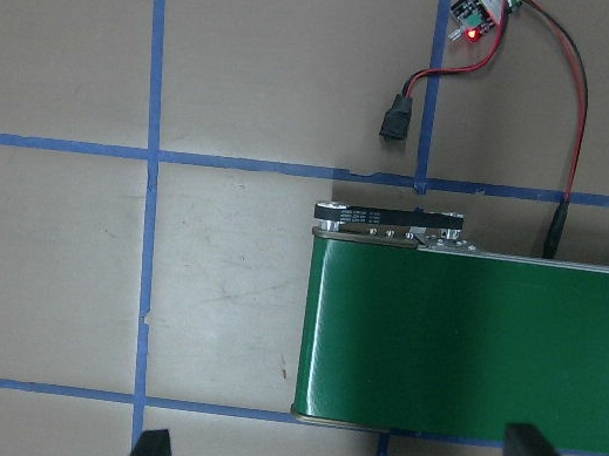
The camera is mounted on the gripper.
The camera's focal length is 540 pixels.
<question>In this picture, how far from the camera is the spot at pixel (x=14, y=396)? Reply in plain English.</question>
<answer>The camera is 526 mm from the spot at pixel (x=14, y=396).</answer>
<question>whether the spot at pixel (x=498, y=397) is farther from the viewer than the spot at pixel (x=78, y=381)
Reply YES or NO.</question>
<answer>NO</answer>
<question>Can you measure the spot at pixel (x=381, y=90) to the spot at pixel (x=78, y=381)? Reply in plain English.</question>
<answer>approx 396 mm</answer>
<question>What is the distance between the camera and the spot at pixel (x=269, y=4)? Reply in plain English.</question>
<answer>That's 464 mm.</answer>
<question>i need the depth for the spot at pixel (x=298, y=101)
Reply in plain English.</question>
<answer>It's about 476 mm away.</answer>
